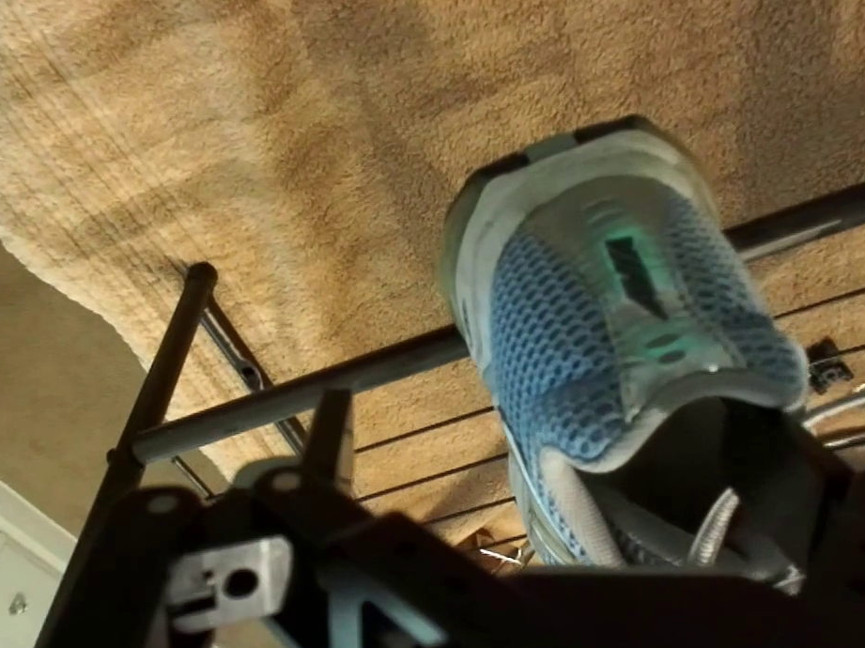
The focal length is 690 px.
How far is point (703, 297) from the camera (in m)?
0.151
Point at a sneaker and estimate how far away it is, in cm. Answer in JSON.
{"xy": [611, 313], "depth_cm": 15.2}
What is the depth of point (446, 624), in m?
0.078
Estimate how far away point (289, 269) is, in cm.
40.1
